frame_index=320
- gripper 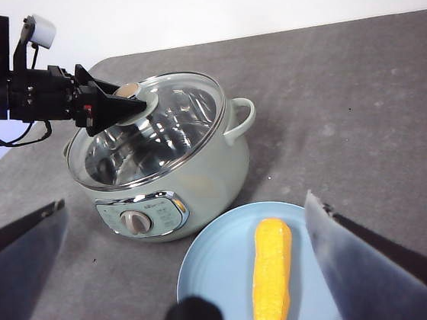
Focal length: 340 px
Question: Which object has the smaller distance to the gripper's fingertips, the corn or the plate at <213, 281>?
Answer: corn

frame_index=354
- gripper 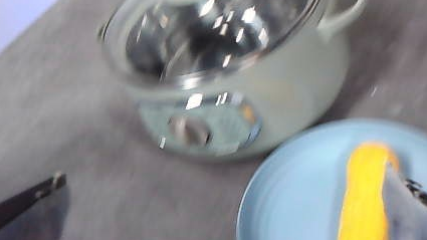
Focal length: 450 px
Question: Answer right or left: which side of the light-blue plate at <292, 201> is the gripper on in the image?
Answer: left

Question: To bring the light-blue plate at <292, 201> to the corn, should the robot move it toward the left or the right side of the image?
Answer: right

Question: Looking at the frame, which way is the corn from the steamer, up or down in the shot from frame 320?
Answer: down

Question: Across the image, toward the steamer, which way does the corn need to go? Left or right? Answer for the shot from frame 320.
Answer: left

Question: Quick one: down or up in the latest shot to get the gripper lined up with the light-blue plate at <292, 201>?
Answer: down

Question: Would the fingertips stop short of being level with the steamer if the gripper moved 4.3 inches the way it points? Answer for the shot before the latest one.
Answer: yes

